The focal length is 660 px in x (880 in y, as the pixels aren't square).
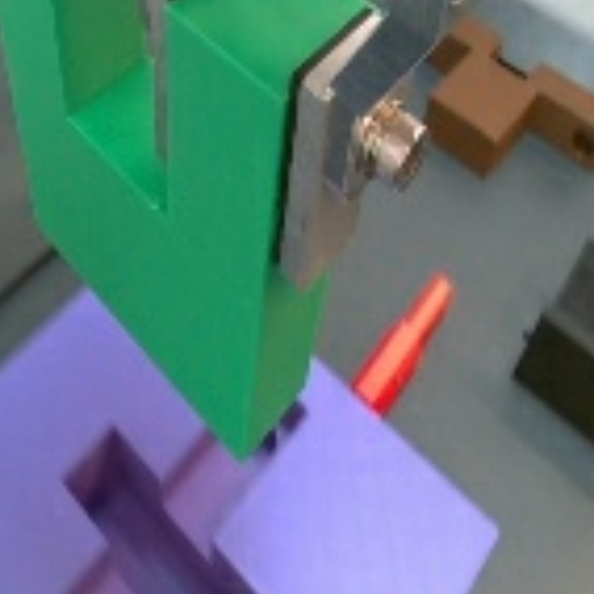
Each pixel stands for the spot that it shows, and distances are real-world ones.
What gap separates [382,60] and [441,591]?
0.236 metres

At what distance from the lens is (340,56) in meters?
0.119

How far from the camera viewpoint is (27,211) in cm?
42.8

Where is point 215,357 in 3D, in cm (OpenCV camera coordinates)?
(-2.2, 1.2, 17.2)

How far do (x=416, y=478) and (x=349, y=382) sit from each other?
99 millimetres

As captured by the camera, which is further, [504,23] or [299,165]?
[504,23]

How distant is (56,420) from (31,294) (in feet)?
0.418

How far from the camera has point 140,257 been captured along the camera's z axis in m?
0.177

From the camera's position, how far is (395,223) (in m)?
0.504

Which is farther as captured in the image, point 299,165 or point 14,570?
point 14,570

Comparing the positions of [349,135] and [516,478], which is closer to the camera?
[349,135]

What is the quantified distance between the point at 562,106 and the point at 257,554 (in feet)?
1.291

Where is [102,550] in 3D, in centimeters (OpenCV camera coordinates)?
(-8.9, 8.8, 29.1)

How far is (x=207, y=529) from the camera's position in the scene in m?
0.325

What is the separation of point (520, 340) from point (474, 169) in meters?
0.126

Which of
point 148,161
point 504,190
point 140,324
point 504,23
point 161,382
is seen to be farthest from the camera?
point 504,23

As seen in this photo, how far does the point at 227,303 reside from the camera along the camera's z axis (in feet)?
0.517

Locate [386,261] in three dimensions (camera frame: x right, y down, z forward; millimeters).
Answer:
(63, -19, 483)

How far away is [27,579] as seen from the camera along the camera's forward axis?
0.915 feet

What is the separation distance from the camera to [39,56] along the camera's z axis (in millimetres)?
169

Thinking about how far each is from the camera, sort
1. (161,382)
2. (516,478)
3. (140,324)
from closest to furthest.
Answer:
(140,324), (161,382), (516,478)

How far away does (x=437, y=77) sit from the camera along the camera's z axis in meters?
0.605

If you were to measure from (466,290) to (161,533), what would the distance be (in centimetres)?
25.4
